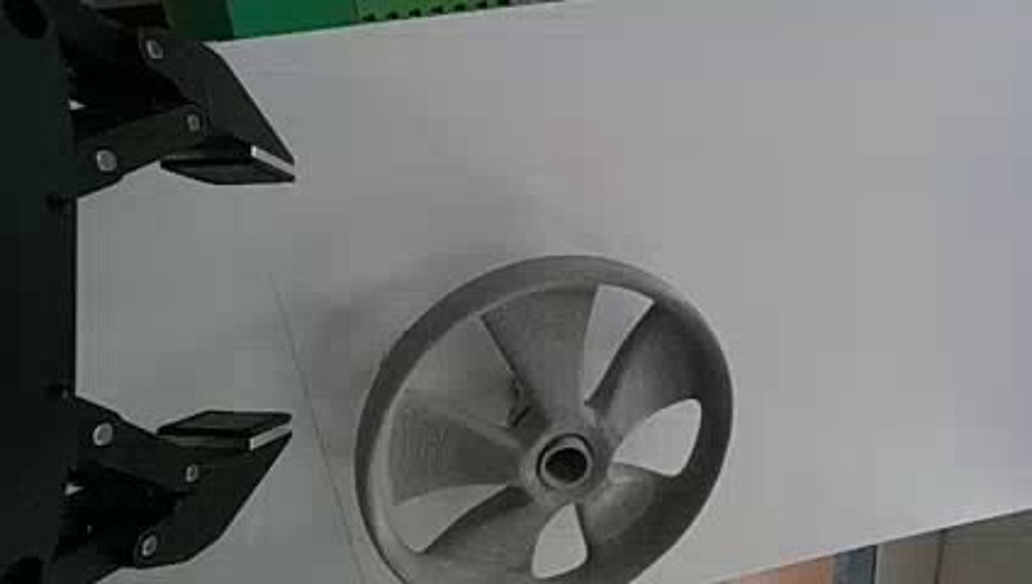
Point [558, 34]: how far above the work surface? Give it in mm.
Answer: 0 millimetres
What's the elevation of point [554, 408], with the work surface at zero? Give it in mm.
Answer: 111 millimetres
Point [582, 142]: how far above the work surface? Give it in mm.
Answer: 0 millimetres
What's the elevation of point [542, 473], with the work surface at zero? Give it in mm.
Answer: 124 millimetres
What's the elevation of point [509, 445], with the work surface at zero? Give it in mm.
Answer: 113 millimetres
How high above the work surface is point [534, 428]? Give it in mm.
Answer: 110 millimetres
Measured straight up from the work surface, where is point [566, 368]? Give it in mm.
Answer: 106 millimetres
